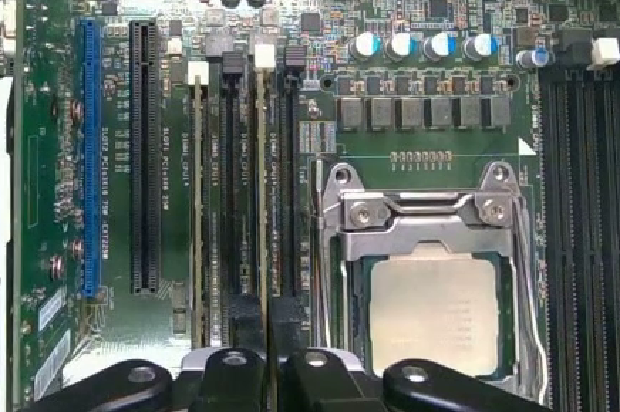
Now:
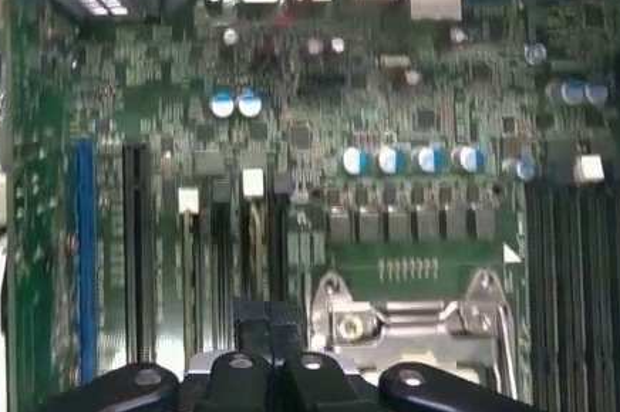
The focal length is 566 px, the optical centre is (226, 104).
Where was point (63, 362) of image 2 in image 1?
[67, 225]
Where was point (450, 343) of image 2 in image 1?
[464, 232]
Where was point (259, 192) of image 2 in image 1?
[271, 66]
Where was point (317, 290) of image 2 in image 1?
[329, 179]
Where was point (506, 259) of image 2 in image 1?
[521, 151]
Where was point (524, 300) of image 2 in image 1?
[539, 194]
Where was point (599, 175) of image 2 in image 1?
[616, 56]
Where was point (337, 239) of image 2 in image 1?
[349, 126]
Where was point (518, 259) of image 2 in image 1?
[532, 152]
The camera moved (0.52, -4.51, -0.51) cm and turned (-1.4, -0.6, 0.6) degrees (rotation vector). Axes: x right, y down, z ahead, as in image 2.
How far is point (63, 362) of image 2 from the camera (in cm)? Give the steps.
Same point in image 1: (67, 225)
Lens distortion: small
Corrected for the turn = (67, 225) rotated by (1.4, 0.6, -0.6) degrees = (75, 212)
Parallax in y = 212 - 362 = -150 px
Pixels from centre = 212 - 104 = 108 px
Depth = (focal length · move down - pixels from centre · move ahead) / parallax = (566 · (-4.51) - 108 · (-0.51)) / (-150) = (-2552.66 - (-55.08)) / (-150) = -2497.58 / (-150) = 16.7 cm
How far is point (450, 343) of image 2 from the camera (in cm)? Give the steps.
Same point in image 1: (464, 232)
Lens distortion: small
Corrected for the turn = (464, 232) rotated by (1.4, 0.6, -0.6) degrees = (471, 216)
Parallax in y = 216 - 343 = -127 px
Pixels from centre = 216 - 104 = 112 px
Depth = (focal length · move down - pixels from centre · move ahead) / parallax = (566 · (-4.51) - 112 · (-0.51)) / (-127) = (-2552.66 - (-57.12)) / (-127) = -2495.54 / (-127) = 19.6 cm
